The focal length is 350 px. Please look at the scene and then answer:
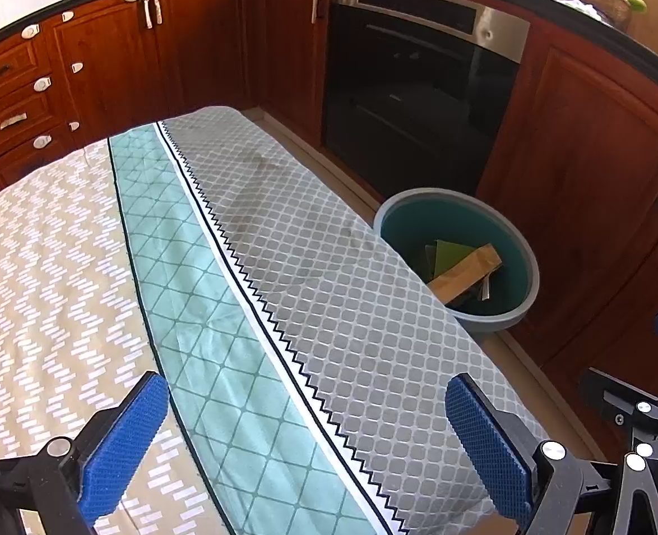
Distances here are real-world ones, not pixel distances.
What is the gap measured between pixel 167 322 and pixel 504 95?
2.153 ft

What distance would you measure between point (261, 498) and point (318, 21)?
43.02 inches

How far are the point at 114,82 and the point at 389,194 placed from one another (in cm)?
109.1

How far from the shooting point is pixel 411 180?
34.37 inches

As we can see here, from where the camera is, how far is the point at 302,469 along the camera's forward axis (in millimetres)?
188

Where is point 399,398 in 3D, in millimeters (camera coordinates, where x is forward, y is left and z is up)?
(228, -51, -92)

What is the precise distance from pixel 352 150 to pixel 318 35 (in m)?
0.393

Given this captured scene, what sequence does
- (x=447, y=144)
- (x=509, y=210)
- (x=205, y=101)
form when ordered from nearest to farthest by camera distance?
(x=509, y=210) < (x=447, y=144) < (x=205, y=101)

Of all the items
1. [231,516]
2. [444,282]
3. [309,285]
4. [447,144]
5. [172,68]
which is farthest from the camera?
[172,68]

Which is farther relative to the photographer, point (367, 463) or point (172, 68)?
point (172, 68)

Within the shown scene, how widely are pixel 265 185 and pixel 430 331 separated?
228 mm

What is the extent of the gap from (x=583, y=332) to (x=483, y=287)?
334 mm

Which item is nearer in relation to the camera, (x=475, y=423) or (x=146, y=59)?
(x=475, y=423)

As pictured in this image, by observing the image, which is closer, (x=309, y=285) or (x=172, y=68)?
(x=309, y=285)

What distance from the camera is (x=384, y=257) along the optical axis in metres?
0.311

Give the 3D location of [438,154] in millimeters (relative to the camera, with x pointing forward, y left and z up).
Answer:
(755, -259, 266)

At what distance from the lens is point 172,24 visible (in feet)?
3.134

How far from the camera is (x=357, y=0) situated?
699 millimetres

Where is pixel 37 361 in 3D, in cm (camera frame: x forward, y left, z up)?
(20.6, 24.7, -7.8)

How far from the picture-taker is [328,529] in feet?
0.534

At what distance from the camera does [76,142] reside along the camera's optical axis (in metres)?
1.021

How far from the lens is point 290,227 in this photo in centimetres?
32.7

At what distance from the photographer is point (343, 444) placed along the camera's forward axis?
0.202 metres
